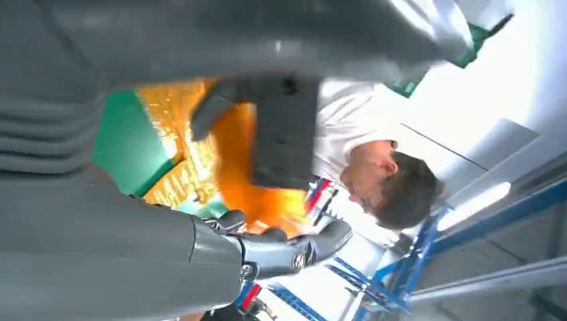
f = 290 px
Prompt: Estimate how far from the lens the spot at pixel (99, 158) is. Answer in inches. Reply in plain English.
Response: The camera sees the spot at pixel (99, 158) at a depth of 15.2 inches.

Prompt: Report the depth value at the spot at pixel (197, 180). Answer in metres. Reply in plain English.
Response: The estimated depth of the spot at pixel (197, 180) from the camera is 0.627 metres.

